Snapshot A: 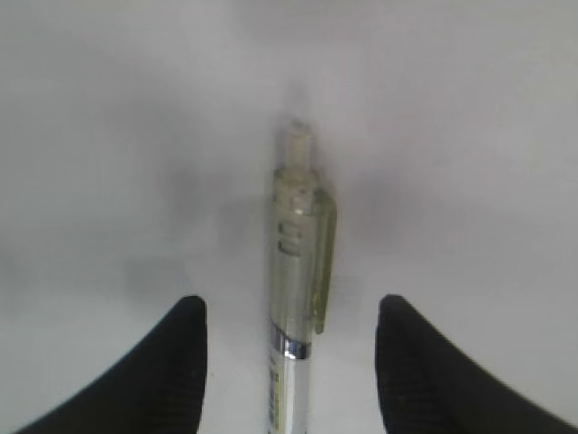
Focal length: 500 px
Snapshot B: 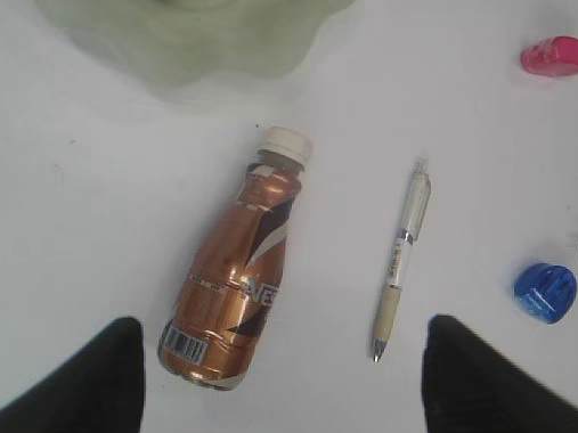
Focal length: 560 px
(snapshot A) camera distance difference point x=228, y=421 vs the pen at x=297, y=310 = 2.9 cm
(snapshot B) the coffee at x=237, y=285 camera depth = 33.1 cm
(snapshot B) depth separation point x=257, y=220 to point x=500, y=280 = 8.3 cm
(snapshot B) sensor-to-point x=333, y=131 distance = 40.0 cm
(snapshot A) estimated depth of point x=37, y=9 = 10.2 cm
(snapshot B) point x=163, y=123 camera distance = 37.8 cm
